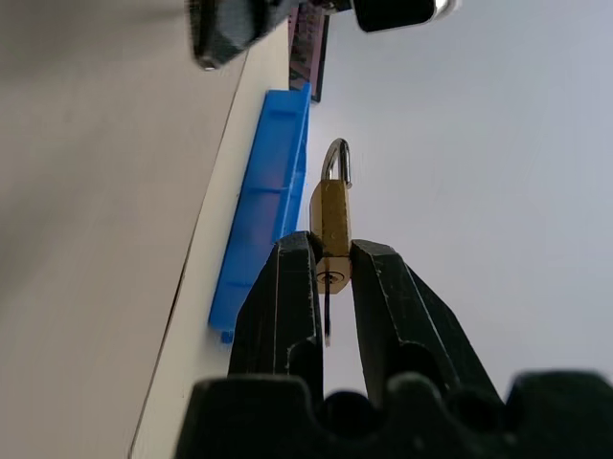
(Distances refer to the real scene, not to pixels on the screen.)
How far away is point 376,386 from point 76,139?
0.481 feet

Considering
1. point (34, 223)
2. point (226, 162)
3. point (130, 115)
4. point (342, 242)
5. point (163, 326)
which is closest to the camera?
point (342, 242)

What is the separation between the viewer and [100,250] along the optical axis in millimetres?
175

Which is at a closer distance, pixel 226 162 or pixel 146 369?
pixel 146 369

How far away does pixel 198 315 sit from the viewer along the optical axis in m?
0.35

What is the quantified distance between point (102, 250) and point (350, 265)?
13.3 centimetres

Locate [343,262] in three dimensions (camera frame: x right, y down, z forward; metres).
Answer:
(0.011, 0.009, 0.096)

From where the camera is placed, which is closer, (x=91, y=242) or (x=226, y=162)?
(x=91, y=242)

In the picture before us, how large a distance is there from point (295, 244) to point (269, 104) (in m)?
0.43

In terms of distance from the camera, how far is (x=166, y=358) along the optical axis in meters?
0.28

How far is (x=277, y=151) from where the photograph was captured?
454 mm

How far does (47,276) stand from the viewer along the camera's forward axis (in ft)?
0.48

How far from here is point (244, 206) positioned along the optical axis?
0.43 meters

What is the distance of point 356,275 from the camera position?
0.09 metres

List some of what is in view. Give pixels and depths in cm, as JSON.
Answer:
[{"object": "padlock", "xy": [330, 216], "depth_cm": 10.2}]

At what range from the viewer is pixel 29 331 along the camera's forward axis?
14.3 cm

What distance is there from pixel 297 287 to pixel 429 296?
0.03 meters

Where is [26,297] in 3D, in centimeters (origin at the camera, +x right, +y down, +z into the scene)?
(-10.3, 2.6, 13.9)
